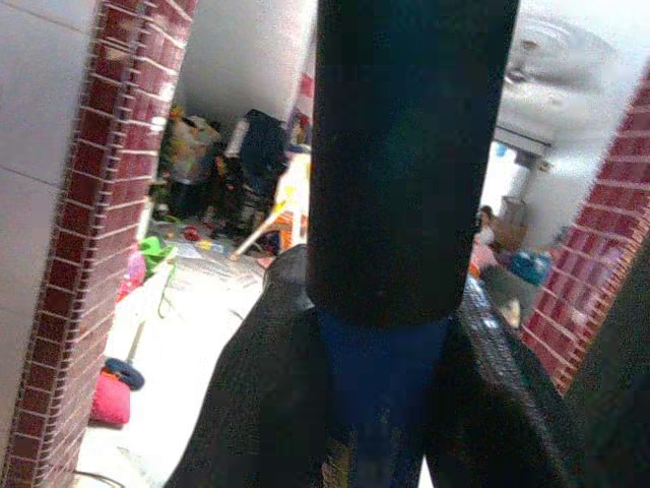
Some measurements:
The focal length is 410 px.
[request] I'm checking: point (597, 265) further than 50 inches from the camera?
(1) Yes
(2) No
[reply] 2
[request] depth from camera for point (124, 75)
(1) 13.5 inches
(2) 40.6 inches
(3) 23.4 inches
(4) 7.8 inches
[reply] 3
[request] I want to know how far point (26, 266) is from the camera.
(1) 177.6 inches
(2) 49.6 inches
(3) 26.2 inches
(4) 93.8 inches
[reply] 3
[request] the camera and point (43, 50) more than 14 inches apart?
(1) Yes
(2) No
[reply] 1
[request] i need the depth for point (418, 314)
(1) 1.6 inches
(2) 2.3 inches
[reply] 2
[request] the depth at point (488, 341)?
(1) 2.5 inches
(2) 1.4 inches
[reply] 1
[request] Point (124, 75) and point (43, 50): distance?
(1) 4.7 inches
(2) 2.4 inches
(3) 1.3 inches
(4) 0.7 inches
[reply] 1
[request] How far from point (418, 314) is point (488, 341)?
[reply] 0.6 inches.
